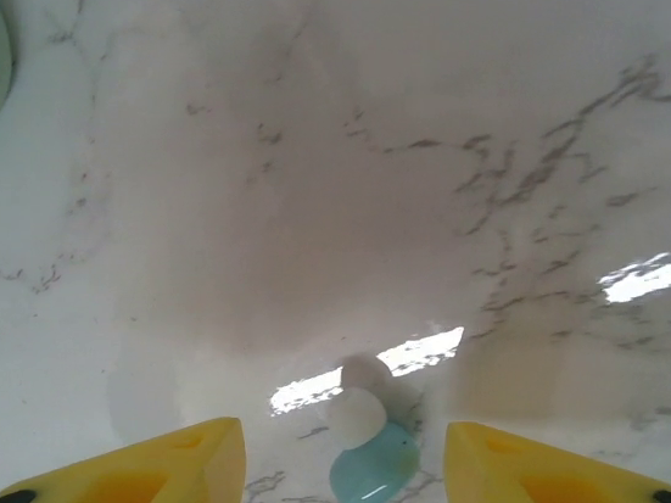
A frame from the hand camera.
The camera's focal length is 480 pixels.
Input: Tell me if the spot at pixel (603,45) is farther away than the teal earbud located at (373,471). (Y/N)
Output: N.
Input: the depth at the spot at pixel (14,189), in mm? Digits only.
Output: 103
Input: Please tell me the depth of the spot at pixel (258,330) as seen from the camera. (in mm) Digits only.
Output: 102
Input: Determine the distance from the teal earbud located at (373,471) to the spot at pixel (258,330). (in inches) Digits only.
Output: 1.5
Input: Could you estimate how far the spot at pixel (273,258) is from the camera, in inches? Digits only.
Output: 3.7
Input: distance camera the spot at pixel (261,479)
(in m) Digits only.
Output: 0.121
